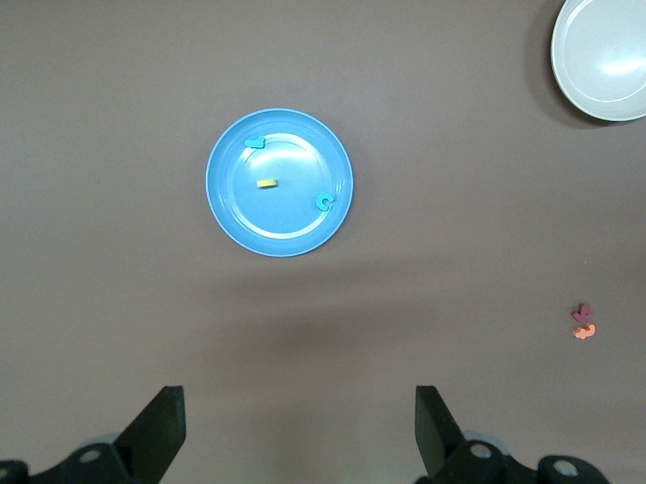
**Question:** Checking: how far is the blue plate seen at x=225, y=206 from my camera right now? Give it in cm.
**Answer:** 53.5

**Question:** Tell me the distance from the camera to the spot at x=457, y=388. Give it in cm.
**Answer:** 60.3

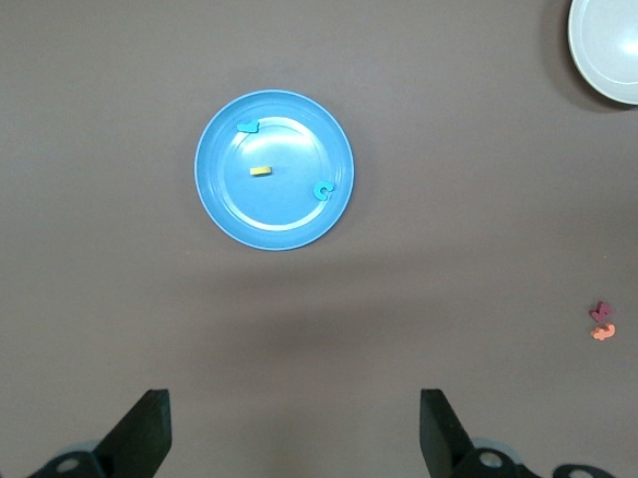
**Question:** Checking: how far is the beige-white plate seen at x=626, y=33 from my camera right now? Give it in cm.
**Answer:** 52.5

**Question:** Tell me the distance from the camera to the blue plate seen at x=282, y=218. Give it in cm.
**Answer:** 54.9

